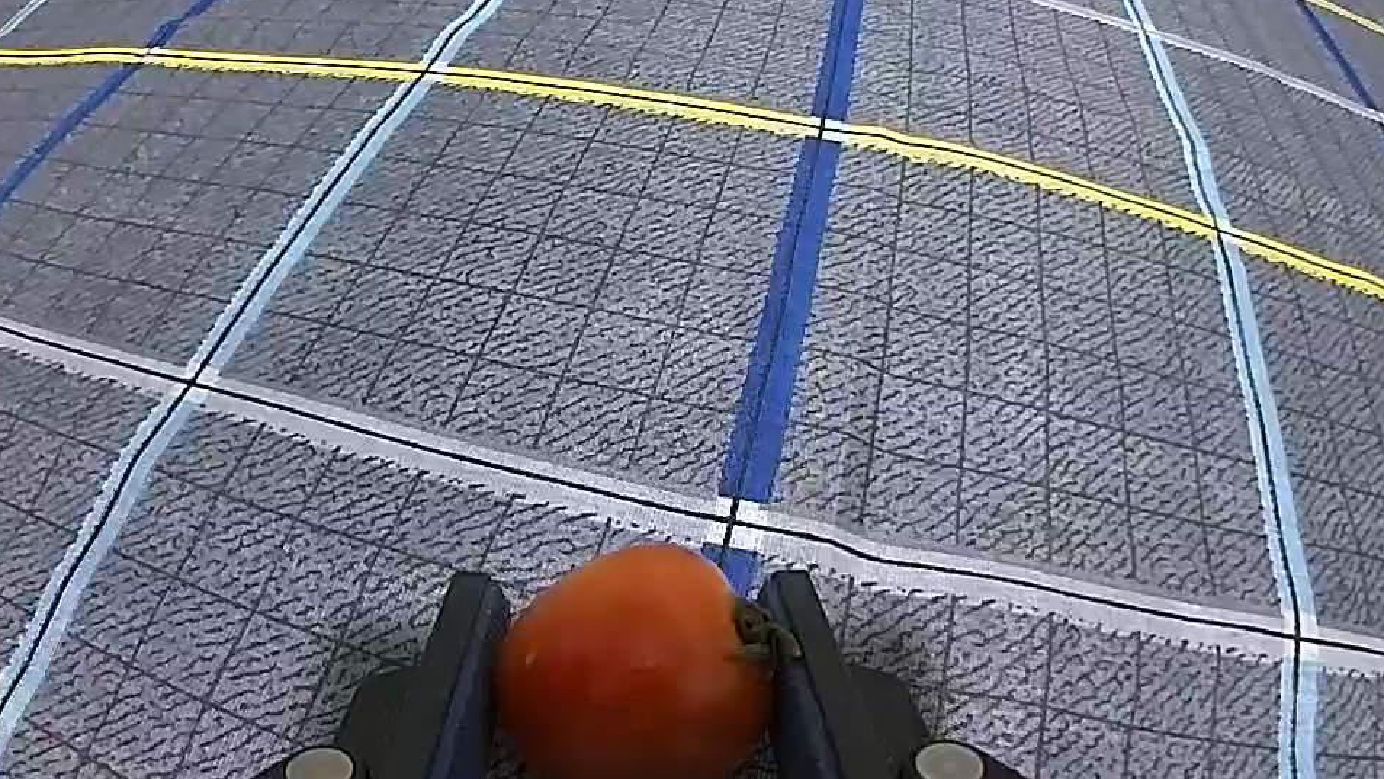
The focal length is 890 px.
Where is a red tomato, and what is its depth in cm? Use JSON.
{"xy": [633, 682], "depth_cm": 9.3}
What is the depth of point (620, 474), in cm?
14.4
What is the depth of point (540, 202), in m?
0.187
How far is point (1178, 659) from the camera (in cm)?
11.8
